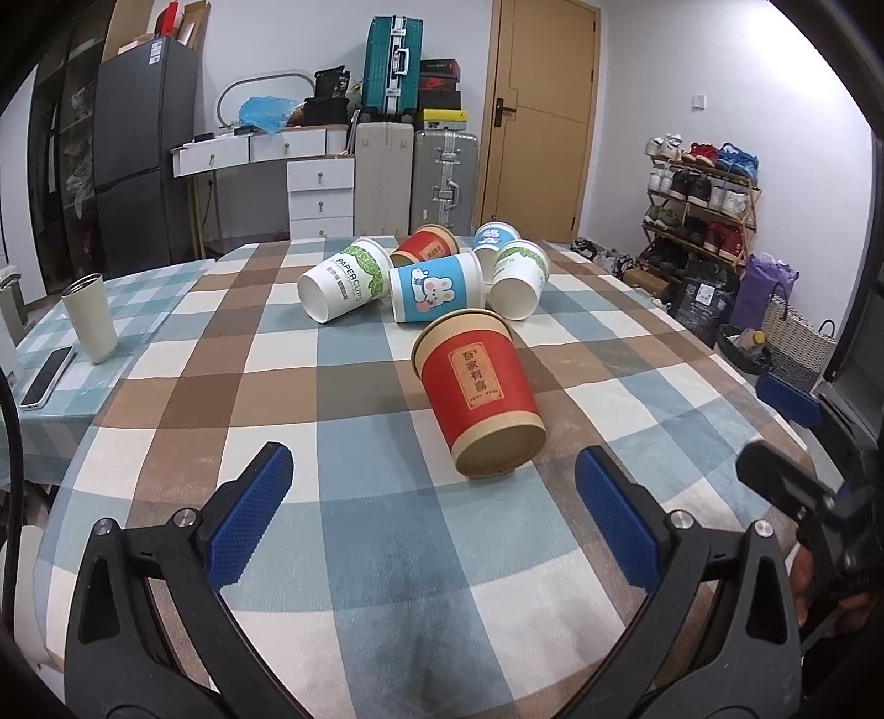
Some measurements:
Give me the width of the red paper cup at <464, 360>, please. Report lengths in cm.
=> Approx. 6.3 cm.
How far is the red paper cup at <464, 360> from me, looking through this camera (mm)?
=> Approx. 213 mm.
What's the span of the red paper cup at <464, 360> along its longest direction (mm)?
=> Approx. 113 mm.
